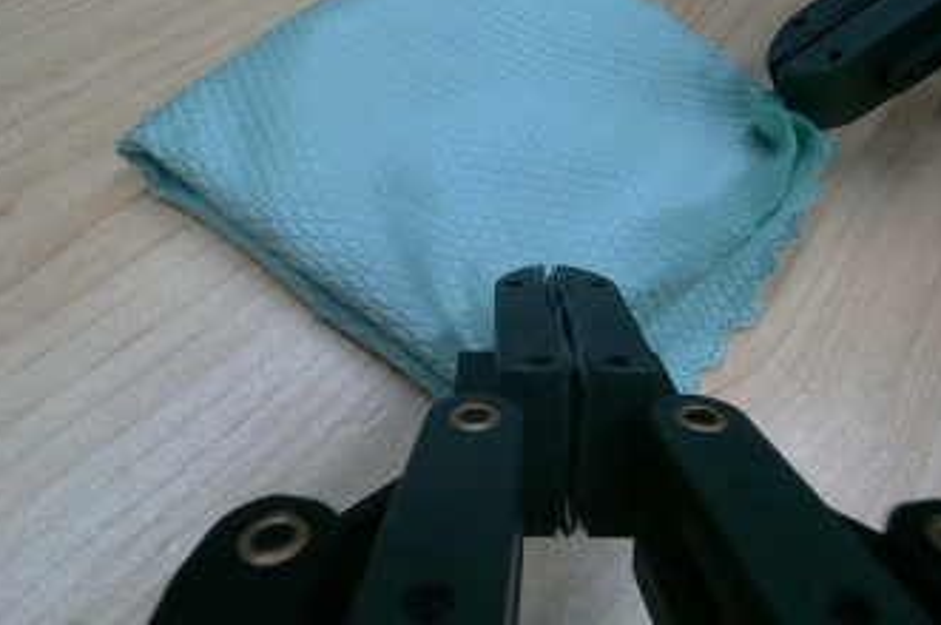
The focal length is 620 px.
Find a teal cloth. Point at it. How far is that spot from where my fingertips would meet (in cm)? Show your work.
Where the fingertips would meet: pixel (545, 319), depth ≈ 11.2 cm
Teal cloth: pixel (479, 123), depth ≈ 14.4 cm
Ahead = object depth − fingertip depth = 14.4 − 11.2 = 3.2 cm
Right of the fingertips ≈ -1.2 cm
Down from the fingertips ≈ -4.4 cm
Straight-line distance = √(ahead² + right² + down²) = √(3.2² + (-1.2)² + (-4.4)²) = 5.6 cm
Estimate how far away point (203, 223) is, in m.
0.129
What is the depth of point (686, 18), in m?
0.187
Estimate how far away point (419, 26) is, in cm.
14.9
